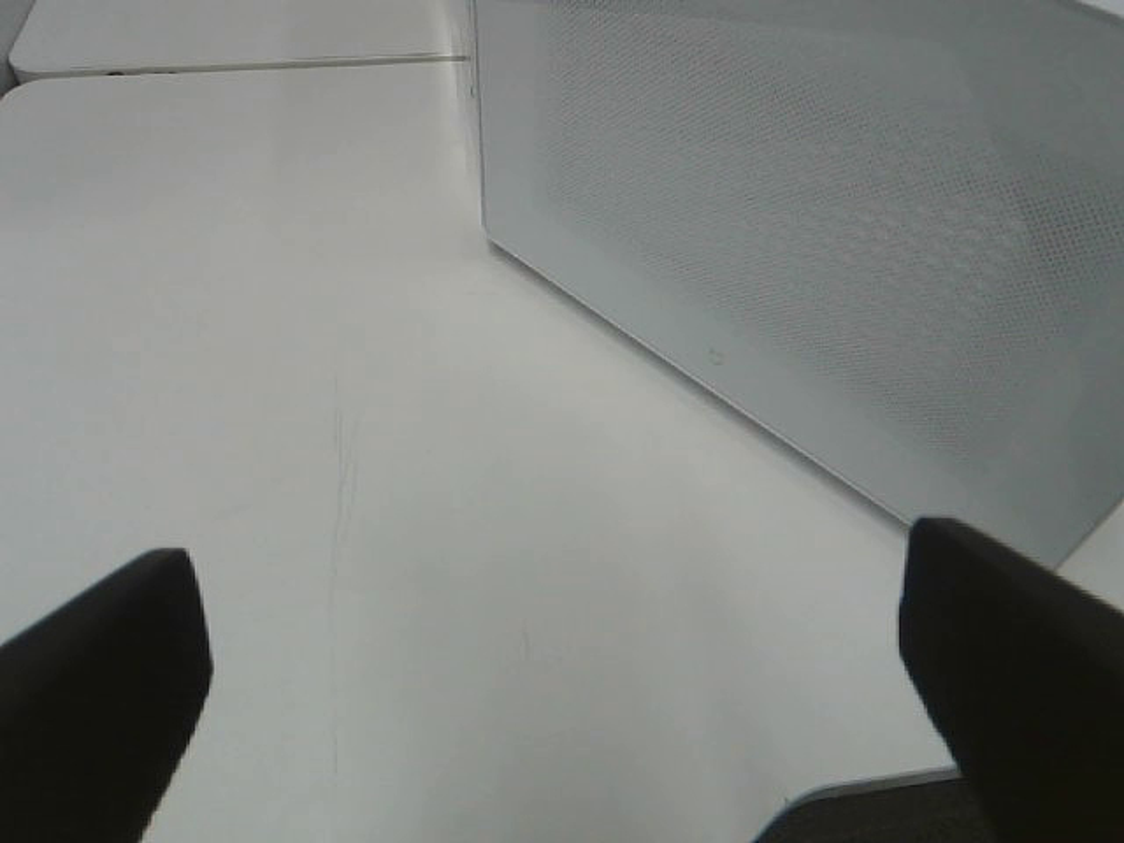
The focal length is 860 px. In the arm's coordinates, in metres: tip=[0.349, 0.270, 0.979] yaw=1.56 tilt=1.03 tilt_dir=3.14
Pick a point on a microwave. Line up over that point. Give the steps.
Microwave: at (828, 230)
Going straight down, the gripper lands: below the image
Gap right in the image ≈ 0.112 m
Gap up in the image ≈ 0.218 m
Image right, in the arm's axes = (cos(yaw), sin(yaw)) = (cos(1.56), sin(1.56)) = (0.011, 1.000)
Image up, in the arm's axes = (-sin(yaw), cos(yaw)) = (-1.000, 0.011)
Move = gap right × image right + gap up × image up = 0.112 × (0.011, 1.000) + 0.218 × (-1.000, 0.011) = (-0.217, 0.114) m
Target = tip + move = (0.349, 0.270) + (-0.217, 0.114) = (0.132, 0.384) m
Distance to move = √((-0.217)² + 0.114²) = 0.245 m
Lined up already (within 0.02 m)? 0.245 ≥ 0.02, so no
